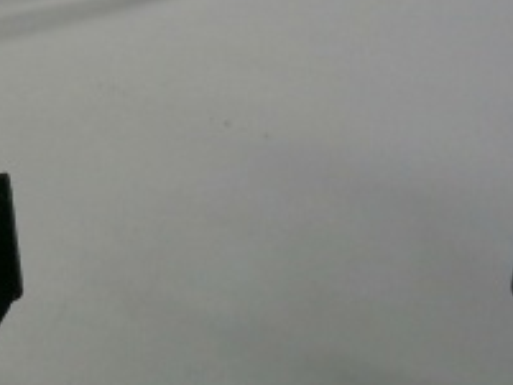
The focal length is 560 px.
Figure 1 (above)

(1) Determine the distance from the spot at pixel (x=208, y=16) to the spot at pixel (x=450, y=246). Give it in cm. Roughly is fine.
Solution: 14 cm
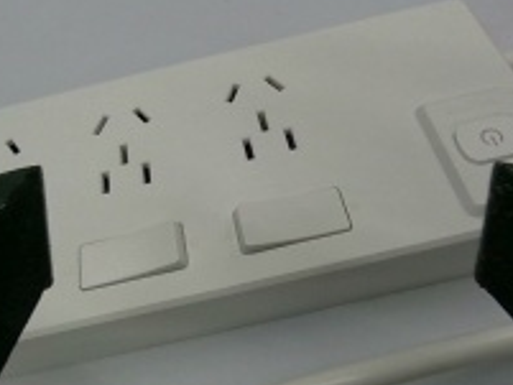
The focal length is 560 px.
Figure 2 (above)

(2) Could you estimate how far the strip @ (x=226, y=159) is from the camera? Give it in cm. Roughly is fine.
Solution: 16 cm
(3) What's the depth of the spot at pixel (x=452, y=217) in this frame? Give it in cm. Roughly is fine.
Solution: 15 cm
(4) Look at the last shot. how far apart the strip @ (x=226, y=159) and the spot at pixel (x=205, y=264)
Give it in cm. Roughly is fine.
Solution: 3 cm
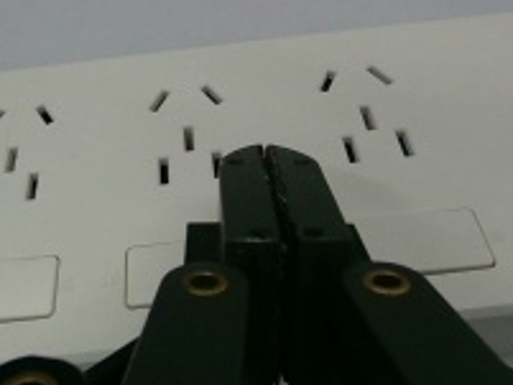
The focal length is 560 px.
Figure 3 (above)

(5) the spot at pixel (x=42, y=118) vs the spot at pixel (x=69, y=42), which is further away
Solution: the spot at pixel (x=69, y=42)
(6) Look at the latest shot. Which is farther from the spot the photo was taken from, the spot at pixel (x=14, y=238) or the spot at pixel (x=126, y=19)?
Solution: the spot at pixel (x=126, y=19)
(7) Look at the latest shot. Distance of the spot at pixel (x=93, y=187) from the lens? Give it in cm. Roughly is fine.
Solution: 13 cm
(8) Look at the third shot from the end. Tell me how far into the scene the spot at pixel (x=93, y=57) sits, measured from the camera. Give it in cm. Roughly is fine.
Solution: 21 cm
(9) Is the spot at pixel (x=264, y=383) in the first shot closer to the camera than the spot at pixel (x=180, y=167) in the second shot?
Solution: yep
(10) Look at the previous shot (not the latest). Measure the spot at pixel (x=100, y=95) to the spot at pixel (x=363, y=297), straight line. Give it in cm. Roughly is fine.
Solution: 11 cm
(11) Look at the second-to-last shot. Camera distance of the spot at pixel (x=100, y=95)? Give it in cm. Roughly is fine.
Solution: 18 cm
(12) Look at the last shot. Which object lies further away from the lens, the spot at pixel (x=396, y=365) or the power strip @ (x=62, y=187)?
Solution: the power strip @ (x=62, y=187)
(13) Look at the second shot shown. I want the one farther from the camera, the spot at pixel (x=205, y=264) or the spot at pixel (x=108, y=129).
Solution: the spot at pixel (x=108, y=129)
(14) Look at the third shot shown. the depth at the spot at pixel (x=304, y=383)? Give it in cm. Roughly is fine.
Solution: 8 cm
